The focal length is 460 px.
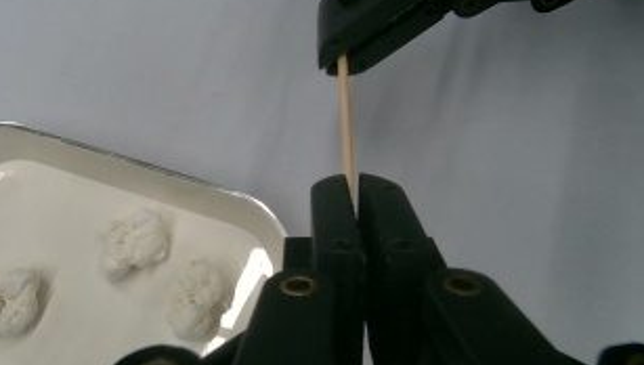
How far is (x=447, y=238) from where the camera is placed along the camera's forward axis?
16.9 cm

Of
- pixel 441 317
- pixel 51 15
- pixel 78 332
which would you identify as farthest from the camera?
pixel 51 15

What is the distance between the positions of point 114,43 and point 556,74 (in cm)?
19.5

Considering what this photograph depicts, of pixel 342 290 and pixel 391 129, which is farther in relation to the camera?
pixel 391 129

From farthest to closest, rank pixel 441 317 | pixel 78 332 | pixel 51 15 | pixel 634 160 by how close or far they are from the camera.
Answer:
pixel 51 15, pixel 634 160, pixel 78 332, pixel 441 317

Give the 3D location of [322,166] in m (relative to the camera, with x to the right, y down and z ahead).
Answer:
(0.000, -0.006, 0.181)

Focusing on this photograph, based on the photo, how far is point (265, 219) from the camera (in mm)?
158

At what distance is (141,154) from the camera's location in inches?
7.30

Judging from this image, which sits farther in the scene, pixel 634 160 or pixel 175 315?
pixel 634 160

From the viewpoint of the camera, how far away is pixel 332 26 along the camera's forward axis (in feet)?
0.464

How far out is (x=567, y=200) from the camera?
0.568ft

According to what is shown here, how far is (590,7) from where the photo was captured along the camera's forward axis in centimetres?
20.4

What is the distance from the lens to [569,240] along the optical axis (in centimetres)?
16.8

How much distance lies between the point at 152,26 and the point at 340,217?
16.7cm

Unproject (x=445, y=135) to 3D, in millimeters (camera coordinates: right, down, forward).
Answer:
(49, -19, 184)

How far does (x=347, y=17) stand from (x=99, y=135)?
0.118m

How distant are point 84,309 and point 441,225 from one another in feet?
0.438

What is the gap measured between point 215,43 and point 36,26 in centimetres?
8.9

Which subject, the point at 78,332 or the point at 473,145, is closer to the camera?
the point at 78,332

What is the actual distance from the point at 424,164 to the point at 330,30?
6.7cm

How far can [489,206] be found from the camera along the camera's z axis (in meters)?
0.173

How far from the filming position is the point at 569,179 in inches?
6.93

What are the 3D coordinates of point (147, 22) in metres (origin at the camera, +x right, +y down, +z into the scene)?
(-0.081, -0.075, 0.210)
